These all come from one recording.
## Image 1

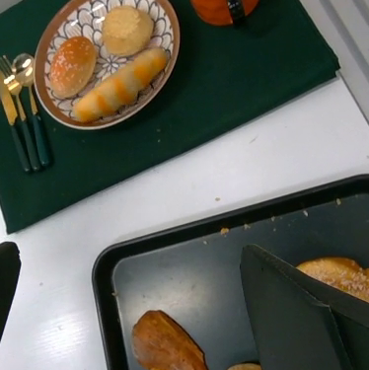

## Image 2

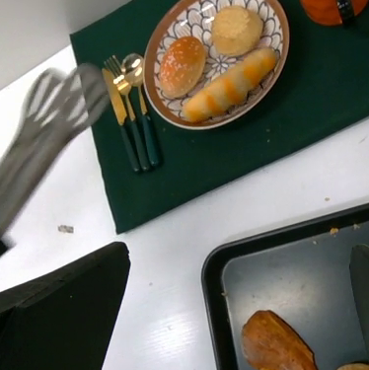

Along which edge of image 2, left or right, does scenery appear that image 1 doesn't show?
left

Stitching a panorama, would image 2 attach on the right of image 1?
no

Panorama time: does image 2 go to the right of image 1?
no

